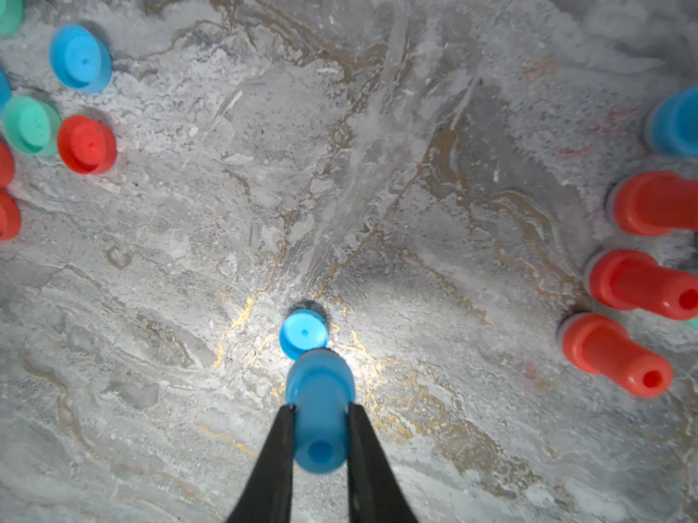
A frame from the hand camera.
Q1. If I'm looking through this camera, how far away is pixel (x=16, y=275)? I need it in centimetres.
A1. 15.2 centimetres

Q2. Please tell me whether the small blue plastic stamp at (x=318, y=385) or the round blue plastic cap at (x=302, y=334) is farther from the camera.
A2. the round blue plastic cap

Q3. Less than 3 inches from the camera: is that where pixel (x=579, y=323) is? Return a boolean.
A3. false

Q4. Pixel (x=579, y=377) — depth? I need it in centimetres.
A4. 16.6 centimetres

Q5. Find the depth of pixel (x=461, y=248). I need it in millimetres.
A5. 152 millimetres

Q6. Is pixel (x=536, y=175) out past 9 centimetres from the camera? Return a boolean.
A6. true

